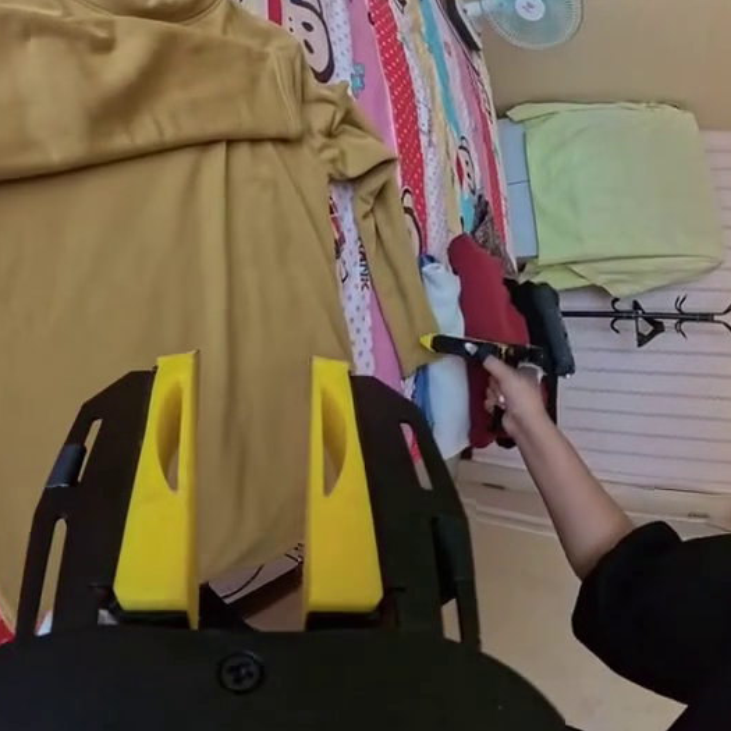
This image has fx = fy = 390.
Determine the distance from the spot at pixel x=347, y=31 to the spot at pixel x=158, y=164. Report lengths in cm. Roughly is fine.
48 cm

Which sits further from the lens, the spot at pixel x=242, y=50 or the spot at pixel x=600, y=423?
the spot at pixel x=600, y=423

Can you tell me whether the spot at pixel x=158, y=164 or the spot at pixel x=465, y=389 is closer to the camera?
the spot at pixel x=158, y=164

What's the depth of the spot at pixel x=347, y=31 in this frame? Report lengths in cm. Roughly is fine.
50 cm

